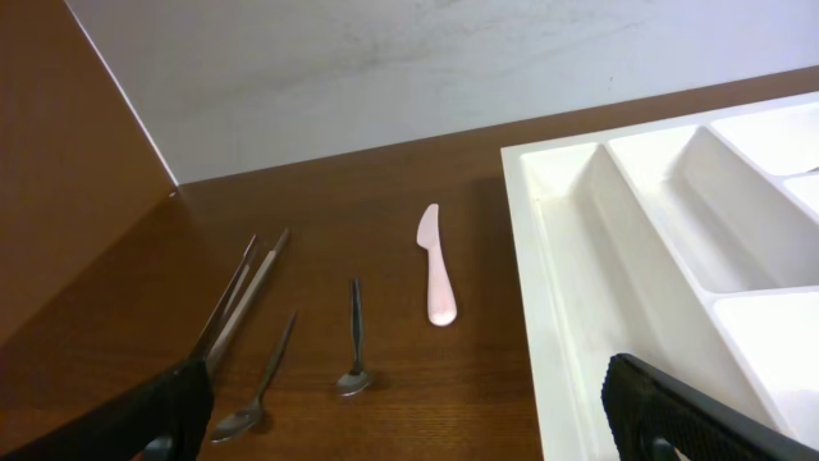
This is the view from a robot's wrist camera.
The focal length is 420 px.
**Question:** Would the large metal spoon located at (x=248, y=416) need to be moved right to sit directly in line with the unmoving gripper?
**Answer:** Yes.

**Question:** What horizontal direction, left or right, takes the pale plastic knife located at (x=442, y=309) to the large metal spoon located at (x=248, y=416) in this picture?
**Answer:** left

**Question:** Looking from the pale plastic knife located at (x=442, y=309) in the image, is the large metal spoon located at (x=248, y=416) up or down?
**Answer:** down

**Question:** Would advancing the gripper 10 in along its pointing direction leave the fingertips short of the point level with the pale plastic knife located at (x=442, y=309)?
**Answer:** No.

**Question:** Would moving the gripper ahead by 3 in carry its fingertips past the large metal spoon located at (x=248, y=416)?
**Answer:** No.

